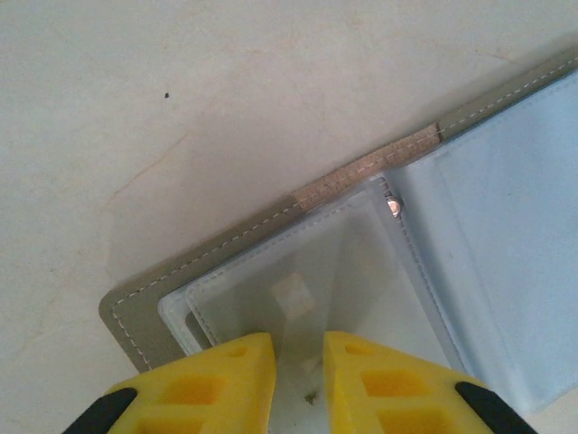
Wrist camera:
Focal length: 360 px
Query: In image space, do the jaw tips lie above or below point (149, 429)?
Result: Above.
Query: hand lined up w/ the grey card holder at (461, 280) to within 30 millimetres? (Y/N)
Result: N.
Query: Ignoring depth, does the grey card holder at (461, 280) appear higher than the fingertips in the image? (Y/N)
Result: Y.
